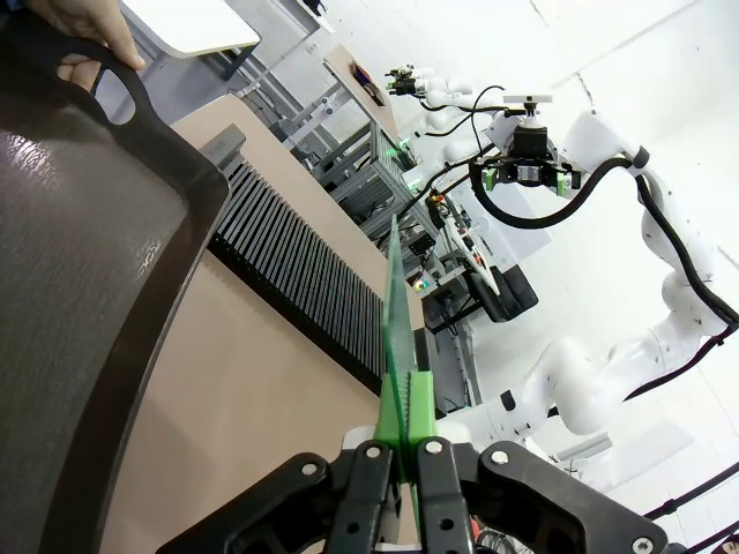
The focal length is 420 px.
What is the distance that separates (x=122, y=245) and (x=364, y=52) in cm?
386.4

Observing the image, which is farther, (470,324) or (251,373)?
(470,324)

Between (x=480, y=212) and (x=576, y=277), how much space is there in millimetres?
1720

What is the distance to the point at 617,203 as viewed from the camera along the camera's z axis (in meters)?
3.696

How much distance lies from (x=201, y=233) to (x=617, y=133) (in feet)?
2.201

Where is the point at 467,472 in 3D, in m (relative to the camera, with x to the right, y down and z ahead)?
(0.025, 0.050, 0.100)

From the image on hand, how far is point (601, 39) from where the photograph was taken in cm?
321.7

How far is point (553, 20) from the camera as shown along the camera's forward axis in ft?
10.399

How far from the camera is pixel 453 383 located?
3.514 m

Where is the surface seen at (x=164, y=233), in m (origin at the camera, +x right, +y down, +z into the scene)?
(-0.150, -0.036, 0.278)

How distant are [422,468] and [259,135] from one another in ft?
2.208

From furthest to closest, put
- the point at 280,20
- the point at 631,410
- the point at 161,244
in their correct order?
the point at 280,20 > the point at 631,410 > the point at 161,244

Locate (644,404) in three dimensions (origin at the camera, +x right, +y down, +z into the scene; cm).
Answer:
(192.6, 85.6, 242.0)

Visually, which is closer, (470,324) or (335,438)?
(335,438)

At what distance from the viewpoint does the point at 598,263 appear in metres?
3.472

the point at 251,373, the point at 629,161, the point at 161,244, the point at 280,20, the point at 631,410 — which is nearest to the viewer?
the point at 161,244

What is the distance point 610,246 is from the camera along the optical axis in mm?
3490

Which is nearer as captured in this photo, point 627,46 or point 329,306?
point 329,306

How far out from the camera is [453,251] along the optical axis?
2.614 metres

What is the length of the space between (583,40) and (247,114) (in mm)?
4043

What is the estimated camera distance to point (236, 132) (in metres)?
0.504

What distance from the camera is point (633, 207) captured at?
138.54 inches

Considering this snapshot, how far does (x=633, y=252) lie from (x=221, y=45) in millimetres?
3687
